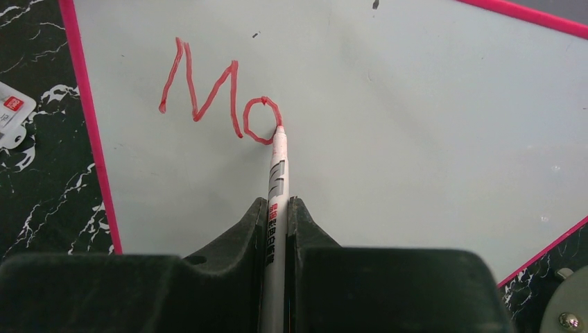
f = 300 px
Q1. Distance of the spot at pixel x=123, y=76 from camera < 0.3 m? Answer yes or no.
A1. Yes.

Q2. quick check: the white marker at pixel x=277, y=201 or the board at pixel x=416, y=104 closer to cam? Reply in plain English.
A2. The white marker is closer to the camera.

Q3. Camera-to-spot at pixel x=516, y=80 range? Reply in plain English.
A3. Somewhere near 0.180 m.

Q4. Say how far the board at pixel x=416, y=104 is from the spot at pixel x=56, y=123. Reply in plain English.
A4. I get 0.356 m.

